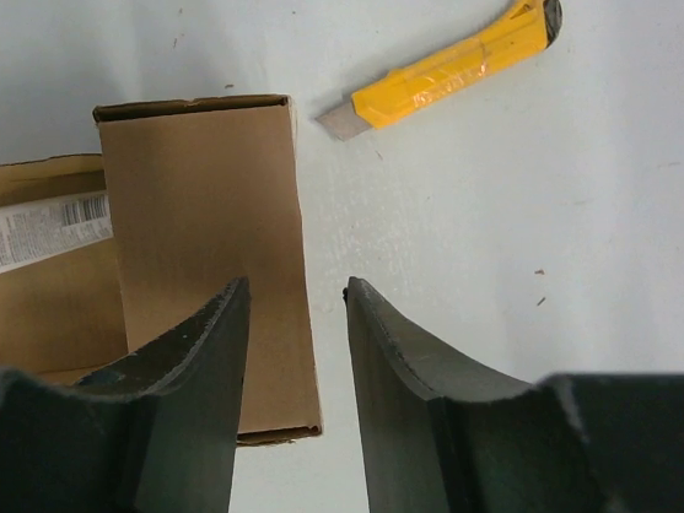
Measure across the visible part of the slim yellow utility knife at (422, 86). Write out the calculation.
Actual span ≈ 14.1 cm
Opposite edges: (337, 137), (560, 5)
Span in the image = √((560 − 337)² + (137 − 5)²) = 259 px
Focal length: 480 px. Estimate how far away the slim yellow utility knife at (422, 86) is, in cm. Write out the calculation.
Distance from the camera = focal length × actual span / span in the image = 480 × 14.1 / 259 = 26.1 cm
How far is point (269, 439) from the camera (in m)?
0.155
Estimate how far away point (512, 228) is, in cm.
27.0
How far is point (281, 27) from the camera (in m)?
0.247
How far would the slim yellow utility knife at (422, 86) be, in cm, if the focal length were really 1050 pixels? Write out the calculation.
Distance from the camera = focal length × actual span / span in the image = 1050 × 14.1 / 259 = 57.2 cm
